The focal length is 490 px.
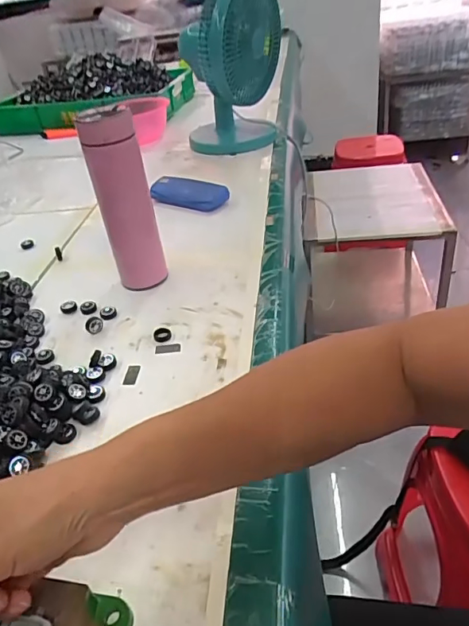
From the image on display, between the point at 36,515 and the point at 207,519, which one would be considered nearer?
the point at 36,515

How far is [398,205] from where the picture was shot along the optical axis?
1.421m

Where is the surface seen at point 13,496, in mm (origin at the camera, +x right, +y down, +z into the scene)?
(-121, 101, 270)

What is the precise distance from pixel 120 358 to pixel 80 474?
0.261m

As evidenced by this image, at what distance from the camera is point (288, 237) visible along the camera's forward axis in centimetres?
73.8

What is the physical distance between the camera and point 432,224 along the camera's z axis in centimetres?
133.3

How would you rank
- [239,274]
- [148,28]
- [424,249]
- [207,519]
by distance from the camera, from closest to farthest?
[207,519], [239,274], [424,249], [148,28]

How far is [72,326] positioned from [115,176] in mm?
186

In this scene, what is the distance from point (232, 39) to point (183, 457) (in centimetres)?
85.0

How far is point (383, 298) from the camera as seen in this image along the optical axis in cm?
164.9

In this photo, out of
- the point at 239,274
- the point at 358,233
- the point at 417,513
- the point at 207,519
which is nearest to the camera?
the point at 207,519

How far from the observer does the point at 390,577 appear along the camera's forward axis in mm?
1066

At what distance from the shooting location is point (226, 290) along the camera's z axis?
2.040 ft

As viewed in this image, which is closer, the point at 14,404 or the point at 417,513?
the point at 14,404

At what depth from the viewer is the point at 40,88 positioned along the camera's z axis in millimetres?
1400

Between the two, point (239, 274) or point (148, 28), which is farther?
point (148, 28)

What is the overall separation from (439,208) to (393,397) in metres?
1.179

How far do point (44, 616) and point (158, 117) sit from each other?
109.1 centimetres

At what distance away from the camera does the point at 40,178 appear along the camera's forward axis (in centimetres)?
100.3

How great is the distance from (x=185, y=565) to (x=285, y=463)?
0.351 ft

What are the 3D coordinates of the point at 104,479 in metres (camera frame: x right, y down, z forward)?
(-0.073, 0.093, 0.275)

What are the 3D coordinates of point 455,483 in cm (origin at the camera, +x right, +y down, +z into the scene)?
(33.5, 25.8, 75.5)

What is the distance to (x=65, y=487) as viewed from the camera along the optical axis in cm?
27.1
